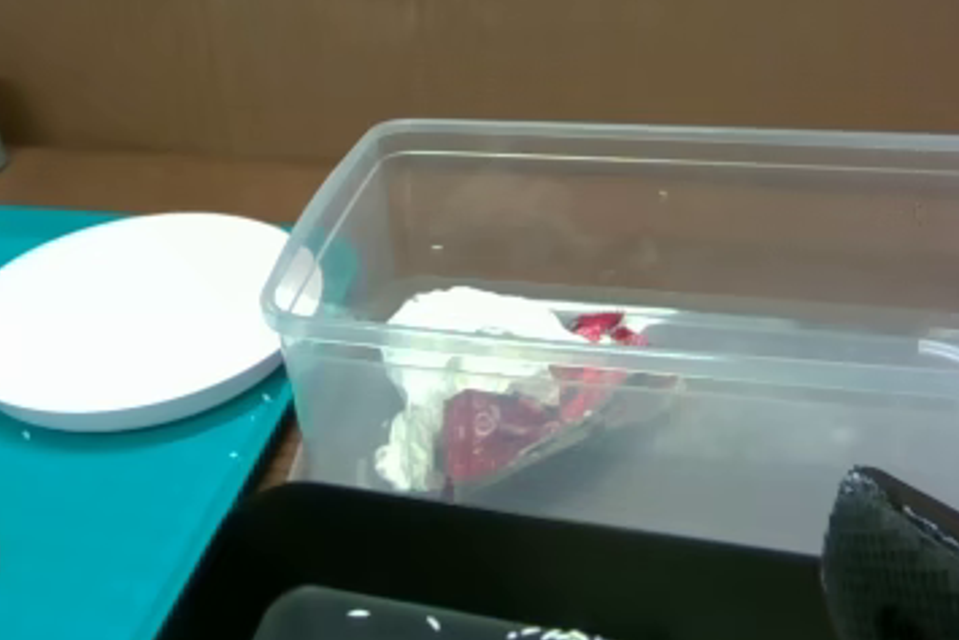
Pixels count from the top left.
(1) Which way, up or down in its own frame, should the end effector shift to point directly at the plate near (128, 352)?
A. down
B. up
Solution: A. down
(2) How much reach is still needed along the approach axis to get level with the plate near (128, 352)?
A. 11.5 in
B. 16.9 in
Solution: A. 11.5 in
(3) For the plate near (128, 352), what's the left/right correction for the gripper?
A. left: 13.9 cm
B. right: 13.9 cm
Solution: A. left: 13.9 cm
